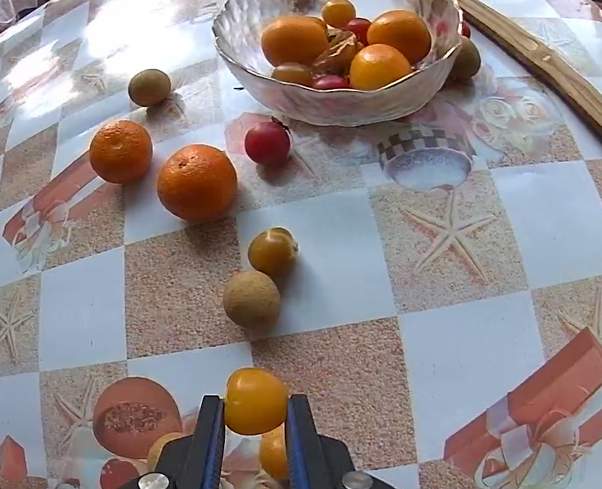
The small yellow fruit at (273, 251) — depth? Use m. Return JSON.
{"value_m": 0.164}
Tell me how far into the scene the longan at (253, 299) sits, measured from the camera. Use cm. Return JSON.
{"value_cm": 15.3}
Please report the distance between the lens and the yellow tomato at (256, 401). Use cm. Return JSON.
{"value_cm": 10.7}
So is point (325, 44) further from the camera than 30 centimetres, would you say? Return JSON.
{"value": false}
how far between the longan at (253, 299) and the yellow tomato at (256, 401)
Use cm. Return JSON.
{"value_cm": 5.2}
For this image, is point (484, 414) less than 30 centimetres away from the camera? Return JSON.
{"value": true}
